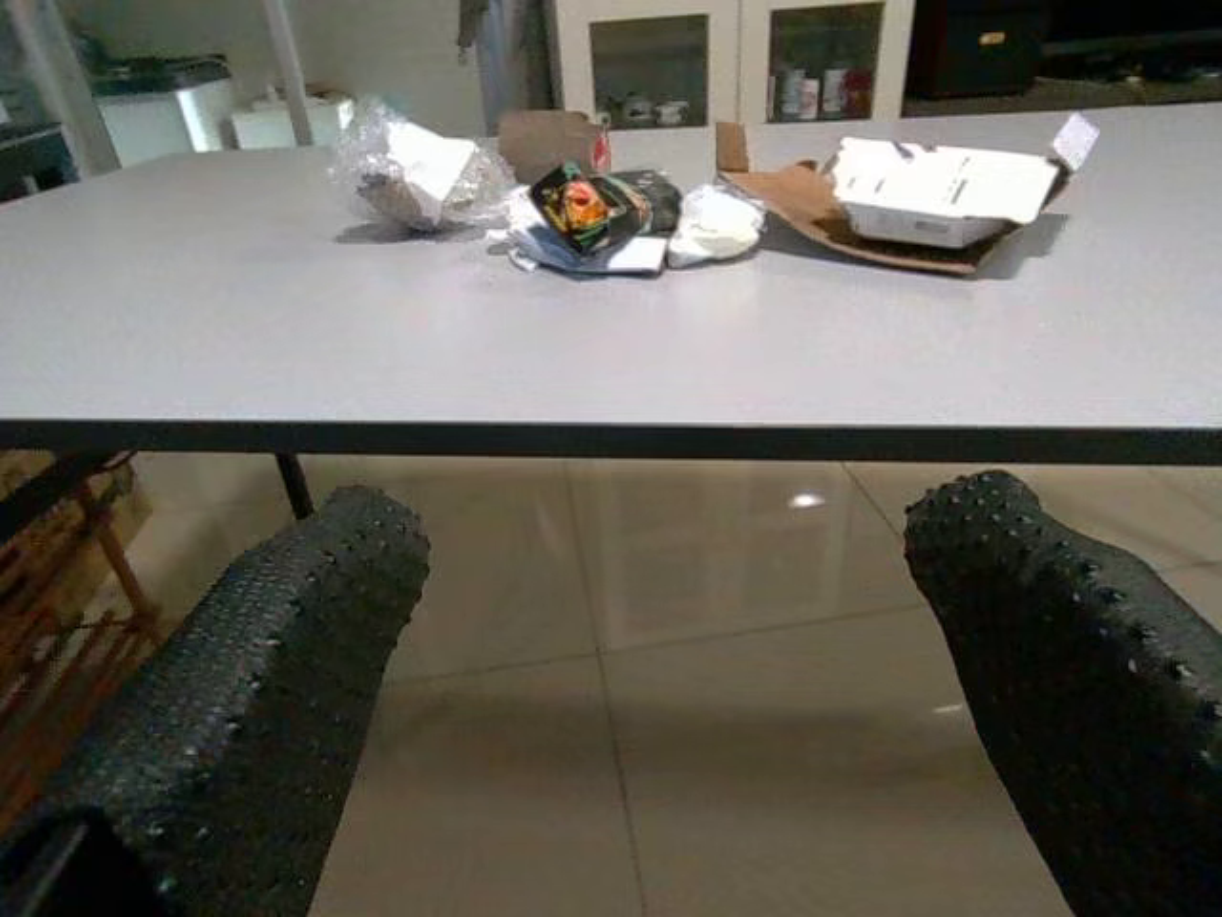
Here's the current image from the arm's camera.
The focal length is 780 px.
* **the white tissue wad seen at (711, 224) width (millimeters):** 45
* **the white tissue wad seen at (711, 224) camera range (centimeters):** 43.0
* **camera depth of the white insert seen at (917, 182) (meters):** 0.411
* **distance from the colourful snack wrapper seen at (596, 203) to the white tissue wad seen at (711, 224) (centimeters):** 6.7
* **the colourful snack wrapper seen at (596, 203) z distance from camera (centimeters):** 40.8
